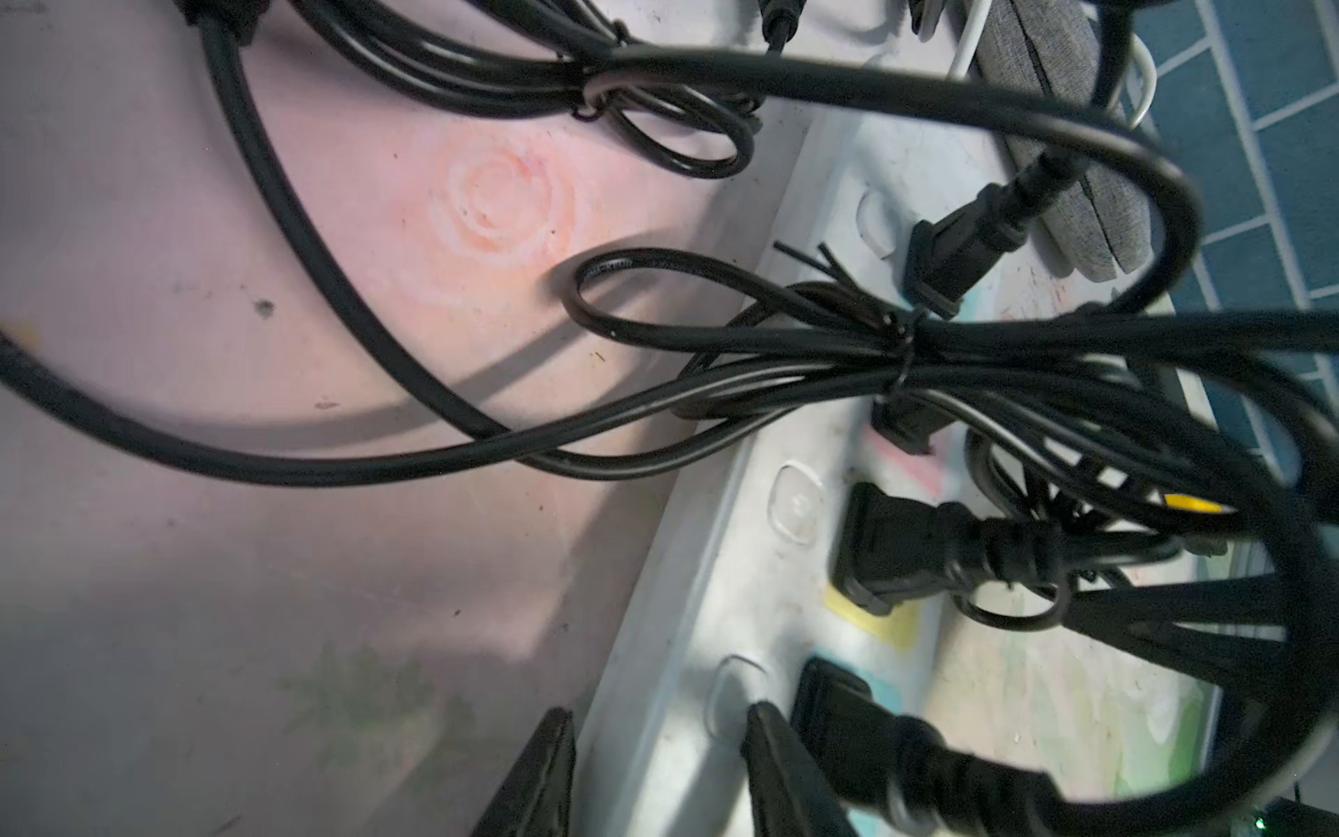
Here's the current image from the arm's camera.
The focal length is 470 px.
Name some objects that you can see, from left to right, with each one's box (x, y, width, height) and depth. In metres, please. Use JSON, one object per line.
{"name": "black power cable", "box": [292, 0, 469, 179], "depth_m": 0.094}
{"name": "black power plug", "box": [870, 395, 86, 60], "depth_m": 0.116}
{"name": "black power plug", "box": [901, 152, 184, 167], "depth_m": 0.124}
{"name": "gray fabric object", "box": [976, 0, 175, 282], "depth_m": 0.202}

